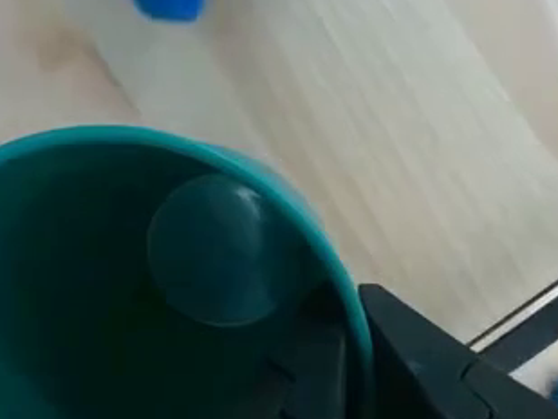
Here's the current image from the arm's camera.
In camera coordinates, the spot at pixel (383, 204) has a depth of 213 mm.
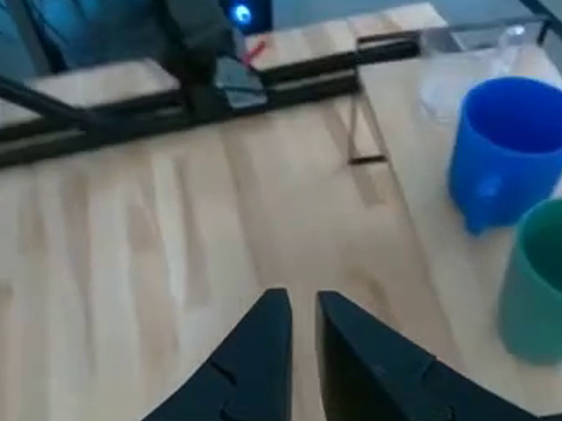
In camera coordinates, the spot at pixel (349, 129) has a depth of 760 mm.
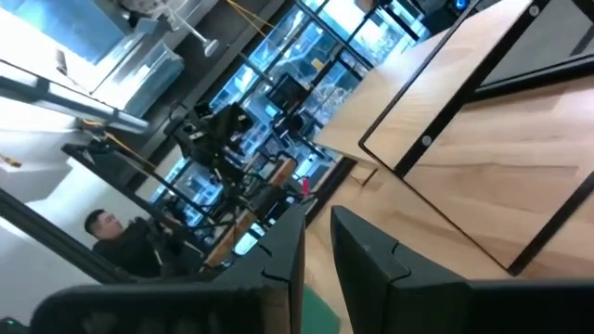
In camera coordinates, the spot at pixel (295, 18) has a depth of 4015 mm.
